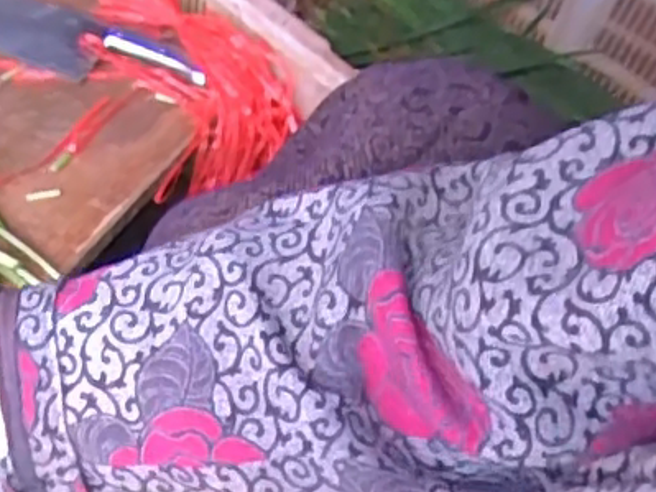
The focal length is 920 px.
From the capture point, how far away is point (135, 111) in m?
0.794

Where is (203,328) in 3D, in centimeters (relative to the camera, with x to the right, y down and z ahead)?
(-4.9, 3.2, 35.8)

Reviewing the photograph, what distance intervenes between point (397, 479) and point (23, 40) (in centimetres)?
63.3

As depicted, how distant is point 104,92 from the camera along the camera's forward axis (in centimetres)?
79.8

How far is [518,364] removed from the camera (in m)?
0.315

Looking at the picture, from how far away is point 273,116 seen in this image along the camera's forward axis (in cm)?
82.2

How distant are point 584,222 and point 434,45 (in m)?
0.924

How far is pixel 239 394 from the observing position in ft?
1.169

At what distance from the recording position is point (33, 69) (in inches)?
31.87

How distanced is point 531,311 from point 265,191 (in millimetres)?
201

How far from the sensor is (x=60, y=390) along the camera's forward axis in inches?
14.31

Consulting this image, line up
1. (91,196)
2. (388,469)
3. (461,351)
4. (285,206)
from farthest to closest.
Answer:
(91,196), (285,206), (388,469), (461,351)

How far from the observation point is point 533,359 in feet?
1.034

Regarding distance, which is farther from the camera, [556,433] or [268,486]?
[268,486]

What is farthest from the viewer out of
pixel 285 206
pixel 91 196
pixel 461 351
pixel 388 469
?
pixel 91 196

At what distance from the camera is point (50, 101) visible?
2.617ft

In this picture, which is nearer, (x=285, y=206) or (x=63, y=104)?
(x=285, y=206)

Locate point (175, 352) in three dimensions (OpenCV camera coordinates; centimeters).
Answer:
(-6.0, 4.2, 35.7)

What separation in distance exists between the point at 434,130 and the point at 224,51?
35.9cm

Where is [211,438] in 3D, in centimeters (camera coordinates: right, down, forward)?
(-4.5, 7.4, 35.6)

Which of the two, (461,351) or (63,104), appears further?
(63,104)

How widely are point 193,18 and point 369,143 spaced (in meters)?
0.421

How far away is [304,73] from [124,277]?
0.442m
